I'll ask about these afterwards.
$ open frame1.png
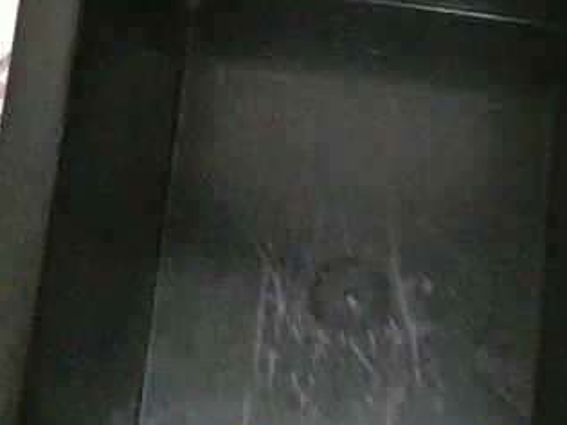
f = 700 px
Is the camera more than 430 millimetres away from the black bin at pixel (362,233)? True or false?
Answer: False
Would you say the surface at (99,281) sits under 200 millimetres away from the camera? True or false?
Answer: True
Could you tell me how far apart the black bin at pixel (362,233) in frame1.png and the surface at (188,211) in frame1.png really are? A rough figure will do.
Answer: About 45 millimetres
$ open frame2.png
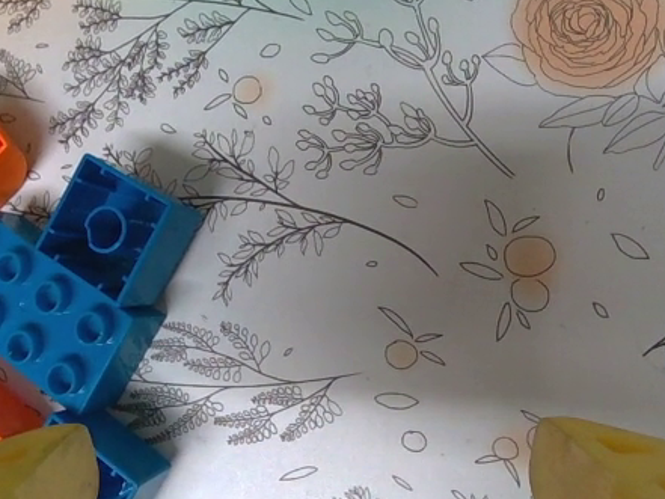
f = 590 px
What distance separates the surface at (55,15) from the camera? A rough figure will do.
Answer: About 192 millimetres
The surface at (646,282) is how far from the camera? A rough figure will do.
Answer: About 151 millimetres
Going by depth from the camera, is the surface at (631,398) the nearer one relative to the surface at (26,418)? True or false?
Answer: True
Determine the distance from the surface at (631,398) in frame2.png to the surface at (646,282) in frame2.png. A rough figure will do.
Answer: About 29 millimetres
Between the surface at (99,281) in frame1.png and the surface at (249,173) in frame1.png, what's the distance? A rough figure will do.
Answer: About 59 millimetres
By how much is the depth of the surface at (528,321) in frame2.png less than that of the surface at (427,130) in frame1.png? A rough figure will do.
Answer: 26 millimetres
